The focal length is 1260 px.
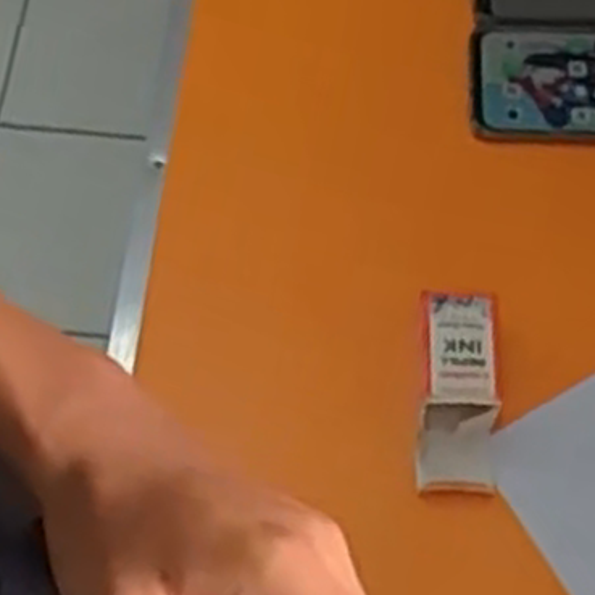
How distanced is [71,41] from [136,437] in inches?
58.88

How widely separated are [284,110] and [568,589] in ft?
1.337

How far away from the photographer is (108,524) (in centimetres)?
37.9

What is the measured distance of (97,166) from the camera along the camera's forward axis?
1.760 m

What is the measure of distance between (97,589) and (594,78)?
0.517 metres

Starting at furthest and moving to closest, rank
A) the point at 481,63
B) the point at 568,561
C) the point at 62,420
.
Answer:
the point at 481,63 → the point at 568,561 → the point at 62,420

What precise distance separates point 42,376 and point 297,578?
0.113 meters

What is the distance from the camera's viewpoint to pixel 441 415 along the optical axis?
2.211ft

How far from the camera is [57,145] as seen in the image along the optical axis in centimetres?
177.3

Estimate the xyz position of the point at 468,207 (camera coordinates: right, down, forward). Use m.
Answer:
(0.123, -0.065, 0.908)

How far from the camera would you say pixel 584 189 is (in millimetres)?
893

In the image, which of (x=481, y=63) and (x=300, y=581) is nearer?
(x=300, y=581)

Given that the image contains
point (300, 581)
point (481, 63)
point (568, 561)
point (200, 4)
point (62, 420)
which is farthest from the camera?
point (200, 4)

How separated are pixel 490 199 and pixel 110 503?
0.573 meters

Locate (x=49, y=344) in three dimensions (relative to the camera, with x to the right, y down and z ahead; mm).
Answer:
(-84, 16, 429)

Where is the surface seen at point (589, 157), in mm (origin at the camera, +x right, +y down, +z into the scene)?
(206, -99, 888)

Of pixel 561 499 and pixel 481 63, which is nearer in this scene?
pixel 561 499

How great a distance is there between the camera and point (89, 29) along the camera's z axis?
1.811m

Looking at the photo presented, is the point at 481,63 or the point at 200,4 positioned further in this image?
the point at 200,4

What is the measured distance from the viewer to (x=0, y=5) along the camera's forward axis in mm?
1835

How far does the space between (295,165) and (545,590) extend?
379mm

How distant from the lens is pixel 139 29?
1.787 metres

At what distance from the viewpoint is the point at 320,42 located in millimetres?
890
